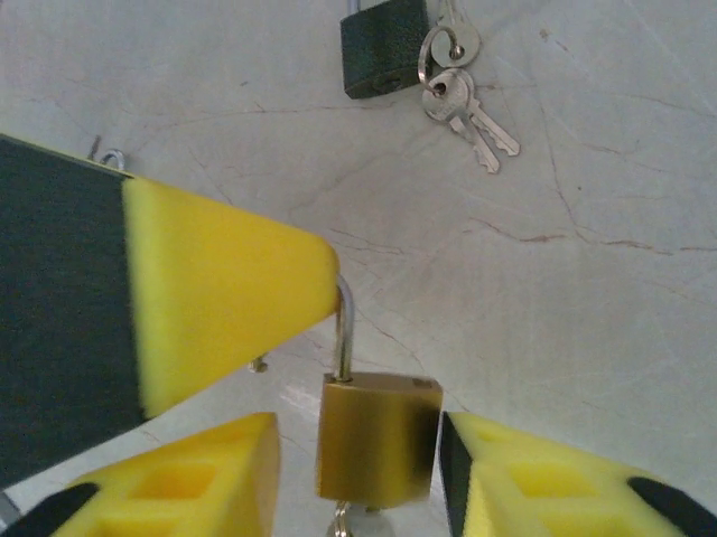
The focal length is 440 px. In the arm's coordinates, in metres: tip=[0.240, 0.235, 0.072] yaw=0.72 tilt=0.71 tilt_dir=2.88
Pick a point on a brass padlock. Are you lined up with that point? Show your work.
Brass padlock: at (375, 436)
Going straight down, the gripper lands at: (360, 435)
Error right in the image ≈ 0.006 m
Error up in the image ≈ 0.001 m
Image right, in the arm's axes = (cos(yaw), sin(yaw)) = (cos(0.72), sin(0.72)) = (0.752, 0.659)
Image up, in the arm's axes = (-sin(yaw), cos(yaw)) = (-0.659, 0.752)
Move = error right × image right + error up × image up = 0.006 × (0.752, 0.659) + 0.001 × (-0.659, 0.752) = (0.004, 0.005) m
Target = tip + move = (0.240, 0.235) + (0.004, 0.005) = (0.244, 0.240) m
Distance to move = √(0.004² + 0.005²) = 0.006 m
Lined up (within 0.02 m)? 0.006 < 0.02, so yes
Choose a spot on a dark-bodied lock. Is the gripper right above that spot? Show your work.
Dark-bodied lock: at (384, 47)
Going straight down, the gripper lands at: (360, 435)
Error right in the image ≈ -0.010 m (measured parallel to the ground, though from here the point appears right of the landing spot)
Error up in the image ≈ 0.118 m
Image right, in the arm's axes = (cos(yaw), sin(yaw)) = (cos(0.72), sin(0.72)) = (0.752, 0.659)
Image up, in the arm's axes = (-sin(yaw), cos(yaw)) = (-0.659, 0.752)
Move = error right × image right + error up × image up = -0.010 × (0.752, 0.659) + 0.118 × (-0.659, 0.752) = (-0.085, 0.082) m
Target = tip + move = (0.240, 0.235) + (-0.085, 0.082) = (0.155, 0.317) m
Distance to move = √((-0.085)² + 0.082²) = 0.118 m
Lined up (within 0.02 m)? 0.118 ≥ 0.02, so no
